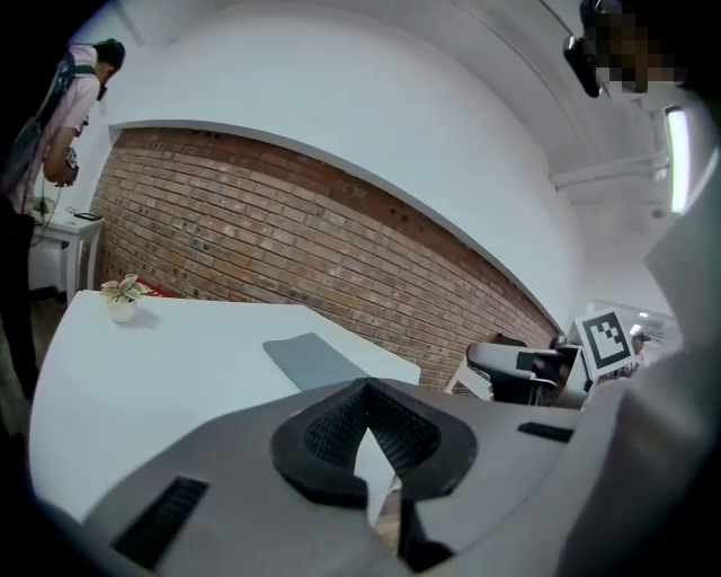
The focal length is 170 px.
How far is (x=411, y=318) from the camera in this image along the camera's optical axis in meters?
0.959

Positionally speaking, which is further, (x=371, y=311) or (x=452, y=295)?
(x=452, y=295)

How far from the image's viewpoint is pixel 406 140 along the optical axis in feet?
2.204

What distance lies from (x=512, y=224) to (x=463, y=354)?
0.997 meters

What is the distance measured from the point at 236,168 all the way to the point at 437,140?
106.9cm

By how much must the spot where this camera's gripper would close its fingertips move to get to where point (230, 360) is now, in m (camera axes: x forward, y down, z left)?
(0.141, 0.075, 0.249)

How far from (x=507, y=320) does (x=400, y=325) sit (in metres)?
1.090

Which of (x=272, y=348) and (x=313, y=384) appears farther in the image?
(x=272, y=348)

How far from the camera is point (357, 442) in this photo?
0.291 ft

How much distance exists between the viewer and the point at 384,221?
0.846 meters

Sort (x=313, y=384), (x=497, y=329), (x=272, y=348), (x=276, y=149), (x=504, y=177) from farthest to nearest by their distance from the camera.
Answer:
1. (x=497, y=329)
2. (x=504, y=177)
3. (x=276, y=149)
4. (x=272, y=348)
5. (x=313, y=384)

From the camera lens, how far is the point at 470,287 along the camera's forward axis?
1044 millimetres

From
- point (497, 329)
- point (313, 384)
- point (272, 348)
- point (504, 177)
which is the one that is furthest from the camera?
point (497, 329)

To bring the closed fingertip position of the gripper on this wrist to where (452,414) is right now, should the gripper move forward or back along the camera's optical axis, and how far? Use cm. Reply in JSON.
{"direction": "back", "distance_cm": 5.0}

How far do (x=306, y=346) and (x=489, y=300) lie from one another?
1.312m

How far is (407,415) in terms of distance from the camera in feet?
0.227

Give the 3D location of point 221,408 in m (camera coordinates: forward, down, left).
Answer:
(0.157, 0.156, 0.185)

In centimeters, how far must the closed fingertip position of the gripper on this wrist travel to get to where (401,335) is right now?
90.0

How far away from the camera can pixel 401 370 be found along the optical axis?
50.6 centimetres

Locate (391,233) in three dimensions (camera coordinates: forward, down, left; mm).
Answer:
(863, -296, -153)

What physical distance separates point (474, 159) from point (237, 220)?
4.505 feet

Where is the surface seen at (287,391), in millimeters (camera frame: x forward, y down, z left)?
(249, 172, 126)

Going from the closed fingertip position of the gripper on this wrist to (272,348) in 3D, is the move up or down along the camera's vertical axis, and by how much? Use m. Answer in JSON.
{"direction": "down", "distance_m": 0.078}

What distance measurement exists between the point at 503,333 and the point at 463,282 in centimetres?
73.8

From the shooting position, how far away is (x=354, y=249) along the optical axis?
2.719 feet

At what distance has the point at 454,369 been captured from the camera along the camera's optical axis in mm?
1115
